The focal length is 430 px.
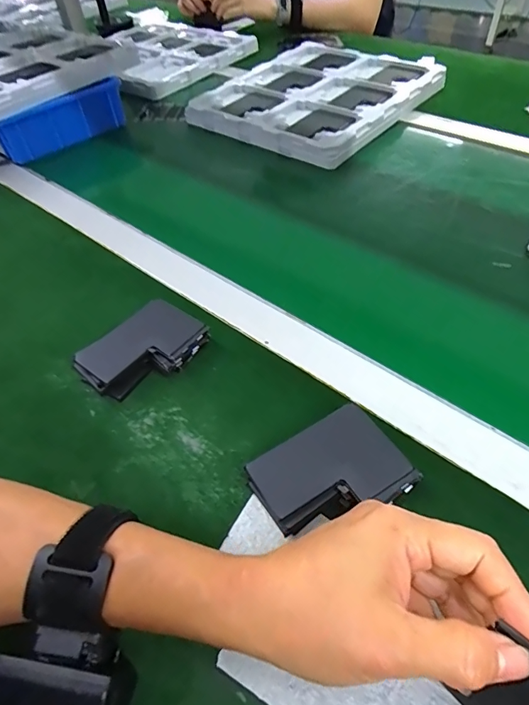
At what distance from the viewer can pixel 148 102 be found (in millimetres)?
698

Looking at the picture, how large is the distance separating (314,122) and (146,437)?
0.50m

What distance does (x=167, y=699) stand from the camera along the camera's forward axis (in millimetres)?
222

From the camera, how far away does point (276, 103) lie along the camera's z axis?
623 mm

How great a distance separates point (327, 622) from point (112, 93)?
0.71 metres

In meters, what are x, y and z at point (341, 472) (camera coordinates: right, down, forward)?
(0.048, 0.075, 0.269)

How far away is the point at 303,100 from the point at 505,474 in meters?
0.57

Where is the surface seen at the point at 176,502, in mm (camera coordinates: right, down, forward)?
(-59, 100, 288)

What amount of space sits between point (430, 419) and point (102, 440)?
242 mm

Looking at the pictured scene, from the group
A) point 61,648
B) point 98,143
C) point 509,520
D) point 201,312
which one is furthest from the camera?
point 98,143

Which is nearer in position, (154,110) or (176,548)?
(176,548)

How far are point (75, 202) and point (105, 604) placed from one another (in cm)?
44.7

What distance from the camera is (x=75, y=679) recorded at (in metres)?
0.20

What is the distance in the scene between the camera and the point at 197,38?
849 mm

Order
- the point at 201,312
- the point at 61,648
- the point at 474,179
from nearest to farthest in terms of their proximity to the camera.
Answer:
1. the point at 61,648
2. the point at 201,312
3. the point at 474,179

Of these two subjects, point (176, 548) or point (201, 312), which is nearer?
point (176, 548)

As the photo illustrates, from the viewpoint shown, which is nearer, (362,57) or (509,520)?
(509,520)

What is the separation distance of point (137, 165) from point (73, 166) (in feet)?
0.34

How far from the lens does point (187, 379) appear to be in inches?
13.94

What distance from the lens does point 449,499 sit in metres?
0.27

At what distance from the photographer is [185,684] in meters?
0.23

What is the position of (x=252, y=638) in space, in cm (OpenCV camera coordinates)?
(-0.5, 11.6, 17.5)

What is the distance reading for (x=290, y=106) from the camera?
0.62 metres
